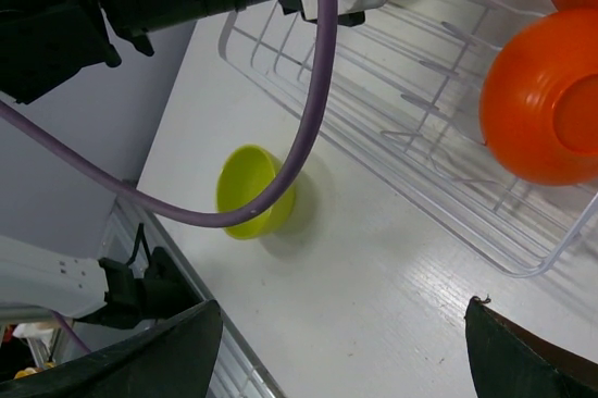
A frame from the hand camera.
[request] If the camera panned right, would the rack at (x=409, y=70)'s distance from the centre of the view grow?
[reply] no
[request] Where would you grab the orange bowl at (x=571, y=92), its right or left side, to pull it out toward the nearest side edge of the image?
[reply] right
